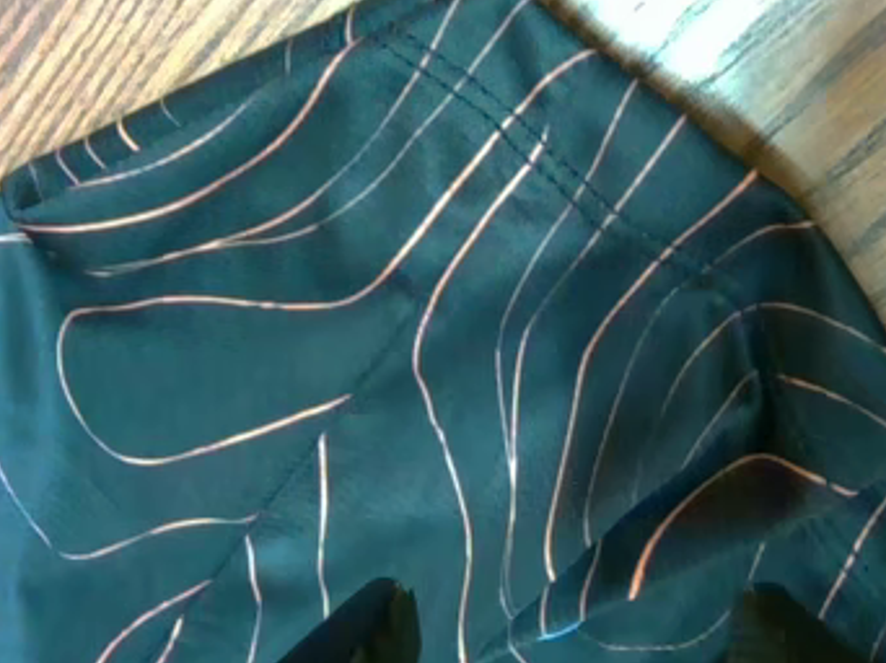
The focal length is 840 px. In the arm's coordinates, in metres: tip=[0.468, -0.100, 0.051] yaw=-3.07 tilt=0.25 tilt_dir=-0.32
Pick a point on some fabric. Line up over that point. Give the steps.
Fabric: at (397, 322)
Spot straight below the gripper: (642, 428)
Gap right in the image ≈ -0.045 m
Gap up in the image ≈ 0.014 m
Image right, in the arm's axes = (cos(yaw), sin(yaw)) = (cos(-3.07), sin(-3.07)) = (-0.997, -0.072)
Image up, in the arm's axes = (-sin(yaw), cos(yaw)) = (0.072, -0.997)
Move = gap right · image right + gap up · image up = -0.045 · (-0.997, -0.072) + 0.014 · (0.072, -0.997) = (0.046, -0.011) m
Goal = tip + move = (0.468, -0.100) + (0.046, -0.011) = (0.514, -0.111) m
Length of the move = √(0.046² + (-0.011)²) = 0.047 m
Lined up before the move (within 0.02 m)? 0.047 ≥ 0.02, so no
